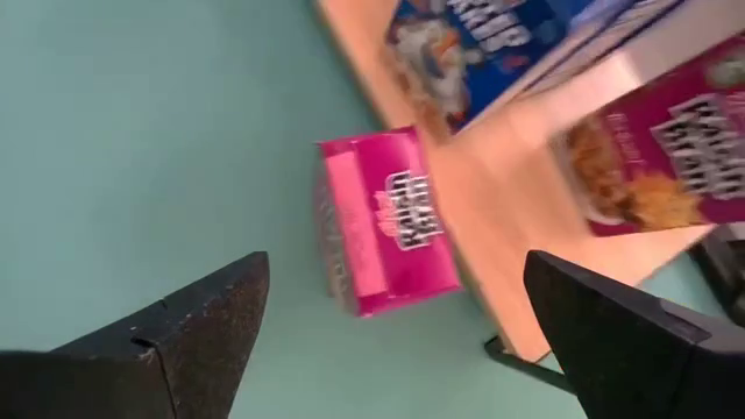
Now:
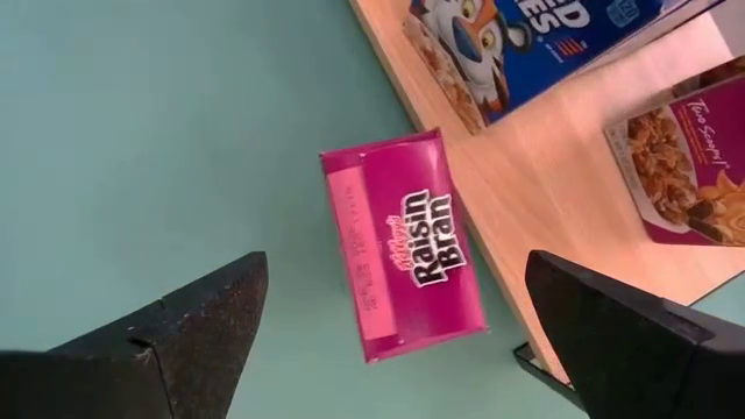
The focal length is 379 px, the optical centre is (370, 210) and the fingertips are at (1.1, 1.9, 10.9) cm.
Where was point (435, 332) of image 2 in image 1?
[419, 288]
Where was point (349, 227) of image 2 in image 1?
[343, 201]
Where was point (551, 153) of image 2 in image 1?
[506, 164]
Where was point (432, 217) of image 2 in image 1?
[413, 192]
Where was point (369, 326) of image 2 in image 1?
[362, 285]
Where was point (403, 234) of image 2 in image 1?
[388, 206]
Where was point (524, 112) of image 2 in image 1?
[483, 125]
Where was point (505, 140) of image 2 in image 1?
[469, 151]
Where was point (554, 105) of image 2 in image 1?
[507, 122]
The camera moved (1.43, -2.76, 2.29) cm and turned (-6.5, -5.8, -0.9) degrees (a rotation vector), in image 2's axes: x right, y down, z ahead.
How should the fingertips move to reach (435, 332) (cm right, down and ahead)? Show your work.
Same point in image 1: (419, 288)
Lens distortion: small
Corrected for the turn = (419, 288) rotated by (6.5, 5.8, 0.9) degrees = (457, 246)
Parallax in y = 246 - 332 = -86 px
Pixels from centre = 246 - 210 = 36 px
Depth = (focal length * move down - pixels from centre * move ahead) / parallax = (379 * (-2.76) - 36 * 2.29) / (-86) = (-1046.04 - 82.44) / (-86) = -1128.48 / (-86) = 13.1 cm
Right of the camera = (x - centre x) * depth / focal length = (435 - 370) * 13.1 / 379 = 2.2 cm
Down from the camera = (y - centre y) * depth / focal length = (332 - 210) * 13.1 / 379 = 4.2 cm
From the fingertips = (right, down, depth) - fingertips = (2.2, 4.2, 13.1) - (1.1, 1.9, 10.9) = (1.1, 2.3, 2.2) cm
Between the fingers? no
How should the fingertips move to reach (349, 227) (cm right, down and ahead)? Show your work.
Same point in image 1: (343, 201)
Lens distortion: small
Corrected for the turn = (343, 201) rotated by (6.5, 5.8, 0.9) degrees = (382, 158)
Parallax in y = 158 - 227 = -69 px
Pixels from centre = 158 - 210 = -52 px
Depth = (focal length * move down - pixels from centre * move ahead) / parallax = (379 * (-2.76) - (-52) * 2.29) / (-69) = (-1046.04 - (-119.08)) / (-69) = -926.96 / (-69) = 13.4 cm
Right of the camera = (x - centre x) * depth / focal length = (349 - 370) * 13.4 / 379 = -0.7 cm
Down from the camera = (y - centre y) * depth / focal length = (227 - 210) * 13.4 / 379 = 0.6 cm
From the fingertips = (right, down, depth) - fingertips = (-0.7, 0.6, 13.4) - (1.1, 1.9, 10.9) = (-1.8, -1.3, 2.5) cm
Between the fingers? no
